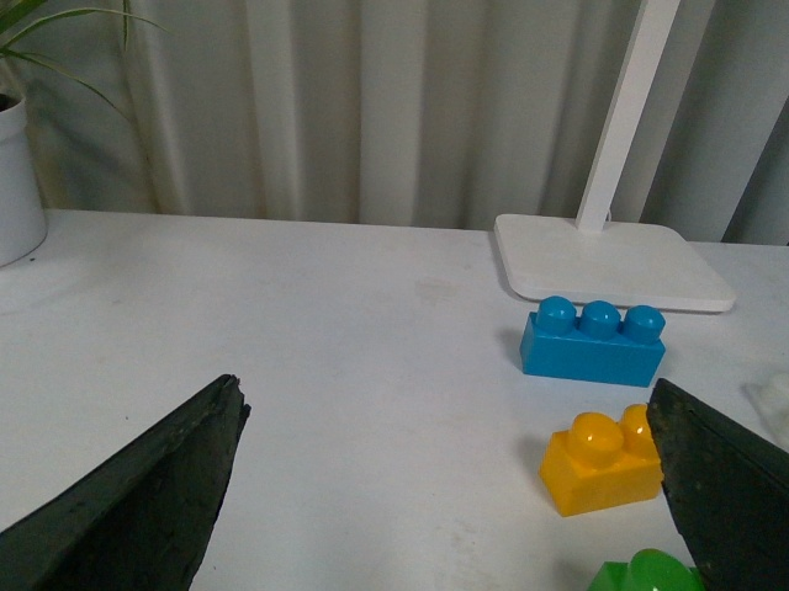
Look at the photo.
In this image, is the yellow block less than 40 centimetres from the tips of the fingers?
yes
